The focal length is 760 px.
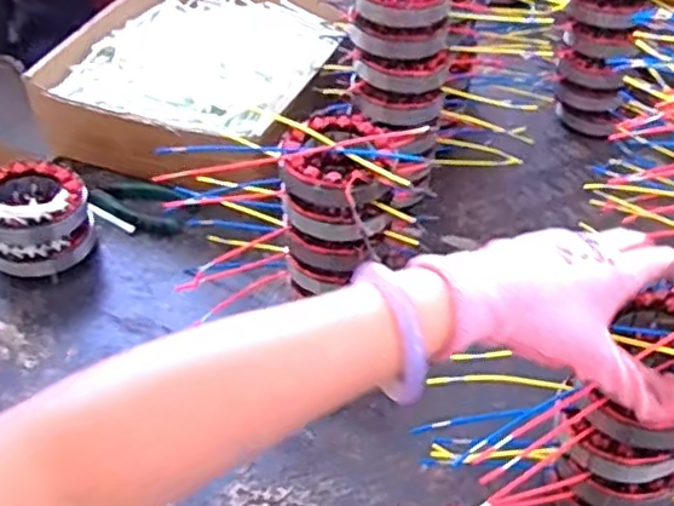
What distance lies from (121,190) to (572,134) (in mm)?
495

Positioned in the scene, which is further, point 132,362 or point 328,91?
point 328,91

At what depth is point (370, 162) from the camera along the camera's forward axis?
1.813ft

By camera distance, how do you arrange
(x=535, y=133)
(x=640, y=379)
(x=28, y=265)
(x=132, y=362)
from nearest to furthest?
(x=132, y=362) → (x=640, y=379) → (x=28, y=265) → (x=535, y=133)

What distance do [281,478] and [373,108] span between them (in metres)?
0.332

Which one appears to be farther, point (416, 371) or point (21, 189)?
point (21, 189)

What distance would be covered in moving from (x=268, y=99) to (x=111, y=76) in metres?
0.153

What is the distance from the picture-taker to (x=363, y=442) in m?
0.577

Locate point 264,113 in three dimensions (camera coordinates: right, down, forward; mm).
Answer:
(-69, -138, 767)

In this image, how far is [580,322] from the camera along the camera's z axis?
37.1cm

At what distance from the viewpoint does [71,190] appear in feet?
2.217

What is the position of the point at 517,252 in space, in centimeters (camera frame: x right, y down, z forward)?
(9.6, 0.0, 39.6)

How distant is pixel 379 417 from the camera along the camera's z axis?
591 mm

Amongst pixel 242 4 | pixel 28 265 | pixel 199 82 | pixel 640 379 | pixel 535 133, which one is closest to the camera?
pixel 640 379

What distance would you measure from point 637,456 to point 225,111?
486 mm

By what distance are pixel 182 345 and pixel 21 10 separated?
3.333ft

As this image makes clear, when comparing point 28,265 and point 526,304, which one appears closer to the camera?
point 526,304

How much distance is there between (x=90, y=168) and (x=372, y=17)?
1.130 feet

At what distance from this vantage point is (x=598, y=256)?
1.281 ft

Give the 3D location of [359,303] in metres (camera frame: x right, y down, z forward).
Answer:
(0.012, 0.024, 0.362)

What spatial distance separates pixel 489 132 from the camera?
803mm

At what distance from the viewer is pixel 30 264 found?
2.223 ft

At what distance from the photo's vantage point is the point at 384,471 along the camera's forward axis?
0.562 m
